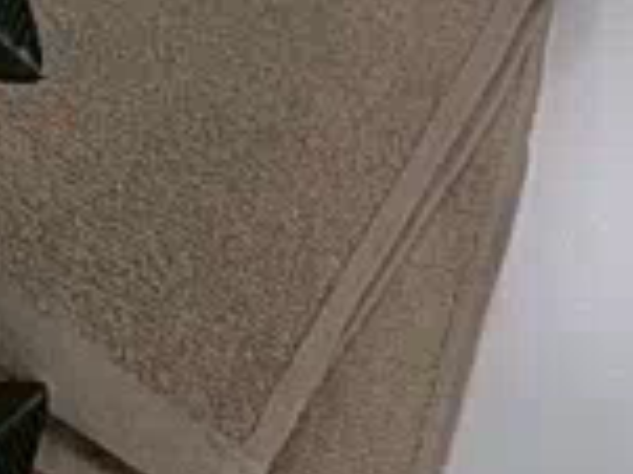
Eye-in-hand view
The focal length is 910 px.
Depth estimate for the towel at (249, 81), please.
Somewhere near 249 mm.
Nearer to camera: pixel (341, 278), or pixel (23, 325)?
Pixel (23, 325), it seems.
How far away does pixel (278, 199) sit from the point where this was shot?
Pixel (278, 199) sits about 240 mm away.
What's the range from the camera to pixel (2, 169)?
Maybe 217 mm.
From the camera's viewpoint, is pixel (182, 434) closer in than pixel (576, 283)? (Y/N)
Y
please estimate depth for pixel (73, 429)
Its depth is about 205 mm.
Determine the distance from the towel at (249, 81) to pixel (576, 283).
122 mm
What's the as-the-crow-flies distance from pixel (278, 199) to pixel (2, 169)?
Around 68 mm.
